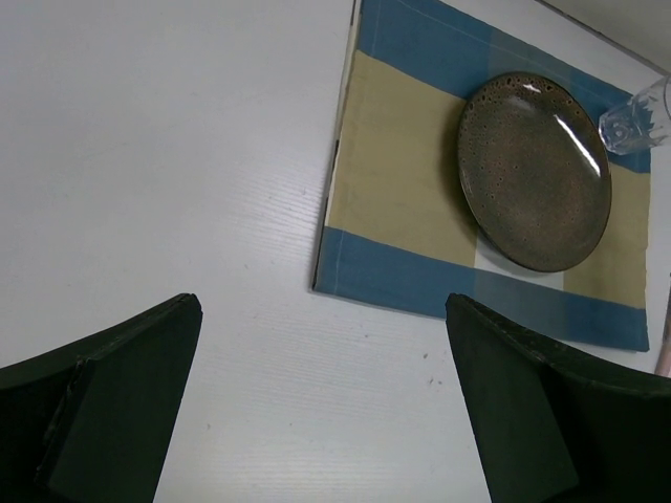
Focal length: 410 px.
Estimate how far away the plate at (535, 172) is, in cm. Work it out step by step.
True span ≈ 24.0 cm
Edges: (495, 77), (573, 265)
Span in pixels = √((573 − 495)² + (265 − 77)²) = 204 px
Depth = focal length × true span ÷ span in pixels = 410 × 24.0 ÷ 204 = 48.2 cm
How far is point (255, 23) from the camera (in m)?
0.39
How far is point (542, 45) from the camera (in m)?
0.54
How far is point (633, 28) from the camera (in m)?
0.59
